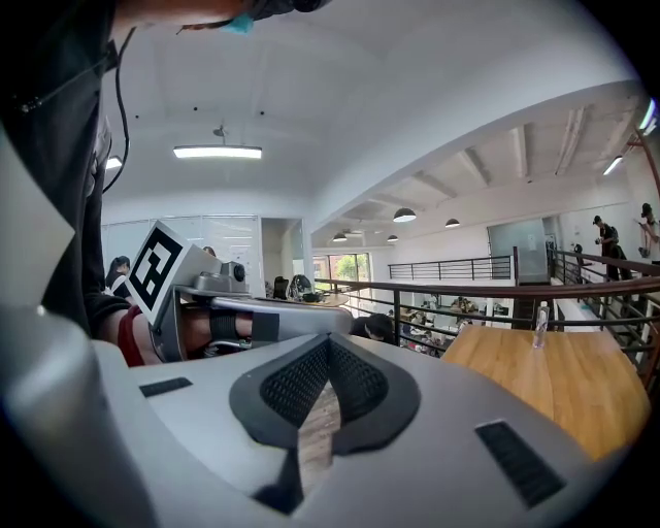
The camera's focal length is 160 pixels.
Comparing how far pixel x=336, y=271 and the railing located at x=464, y=292 are from the camera, the farther is pixel x=336, y=271.
The distance of pixel x=271, y=189 from the railing located at x=464, y=292 is about 10.4 ft.
The range from the camera to pixel x=317, y=183 is 9.2 ft.
